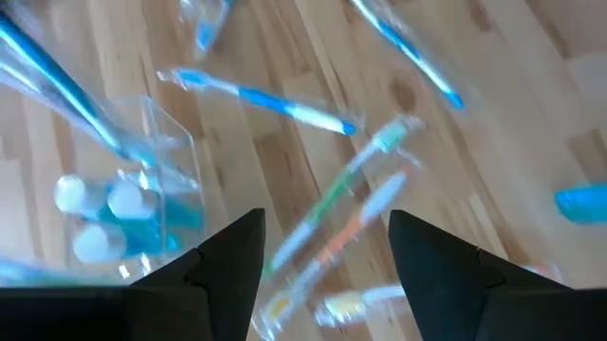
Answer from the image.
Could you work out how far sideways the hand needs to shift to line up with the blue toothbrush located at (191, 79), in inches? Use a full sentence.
Seen from the wrist camera, the blue toothbrush located at (191, 79) is offset from the fingertips by 5.1in left.
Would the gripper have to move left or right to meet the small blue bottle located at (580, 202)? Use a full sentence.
Relative to the gripper, the small blue bottle located at (580, 202) is on the right.
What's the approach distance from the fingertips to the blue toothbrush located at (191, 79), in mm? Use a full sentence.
Counting only the direction the gripper points, the blue toothbrush located at (191, 79) is ahead of the jaw tips by 233mm.
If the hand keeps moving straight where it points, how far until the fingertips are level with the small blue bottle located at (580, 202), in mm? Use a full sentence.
Along the tool axis, the small blue bottle located at (580, 202) sits beyond the tool tip by 122mm.
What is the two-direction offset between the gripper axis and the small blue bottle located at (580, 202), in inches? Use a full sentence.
In the tool frame, pointing the fingers straight at the small blue bottle located at (580, 202) calls for a shift of 8.2in right and 1.9in down.
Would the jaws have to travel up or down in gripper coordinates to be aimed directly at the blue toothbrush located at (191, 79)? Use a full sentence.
For pointing at the blue toothbrush located at (191, 79), the required vertical shift in the tool frame is up.
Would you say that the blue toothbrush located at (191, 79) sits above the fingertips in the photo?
Yes.
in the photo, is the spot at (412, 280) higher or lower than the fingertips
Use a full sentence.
The spot at (412, 280) is lower in the photo.
